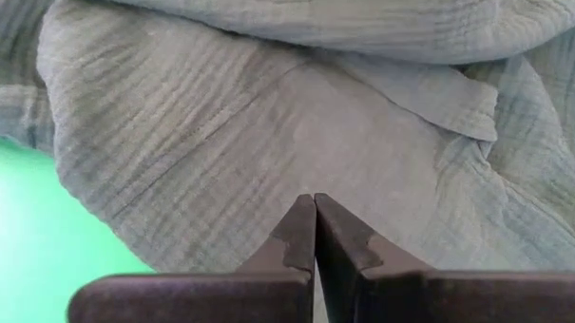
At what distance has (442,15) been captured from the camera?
169 mm

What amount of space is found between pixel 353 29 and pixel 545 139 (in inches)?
5.59

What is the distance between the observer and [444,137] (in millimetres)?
187

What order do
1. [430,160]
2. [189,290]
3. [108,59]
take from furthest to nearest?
[430,160] → [108,59] → [189,290]

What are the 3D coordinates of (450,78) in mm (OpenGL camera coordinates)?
(101, 51, -192)

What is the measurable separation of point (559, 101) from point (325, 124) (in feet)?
0.544

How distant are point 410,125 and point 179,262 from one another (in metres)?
0.148

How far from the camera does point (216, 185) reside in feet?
0.503

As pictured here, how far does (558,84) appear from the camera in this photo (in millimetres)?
213

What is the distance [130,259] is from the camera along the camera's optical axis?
165 mm

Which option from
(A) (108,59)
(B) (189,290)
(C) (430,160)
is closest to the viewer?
(B) (189,290)

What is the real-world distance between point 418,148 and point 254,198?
101mm

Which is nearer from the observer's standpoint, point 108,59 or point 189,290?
point 189,290

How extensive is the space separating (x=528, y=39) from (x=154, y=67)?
8.54 inches

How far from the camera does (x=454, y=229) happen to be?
0.591 ft

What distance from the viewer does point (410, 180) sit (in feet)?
0.589

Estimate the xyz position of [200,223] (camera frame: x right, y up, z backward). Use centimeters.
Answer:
(-4.3, -3.0, -14.9)

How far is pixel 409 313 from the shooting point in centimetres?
4.2

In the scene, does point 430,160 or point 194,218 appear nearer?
point 194,218

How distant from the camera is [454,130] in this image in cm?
18.6

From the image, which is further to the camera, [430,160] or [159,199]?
[430,160]

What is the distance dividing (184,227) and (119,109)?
0.063 meters

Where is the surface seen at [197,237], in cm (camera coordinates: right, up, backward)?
(-4.4, -3.7, -14.8)
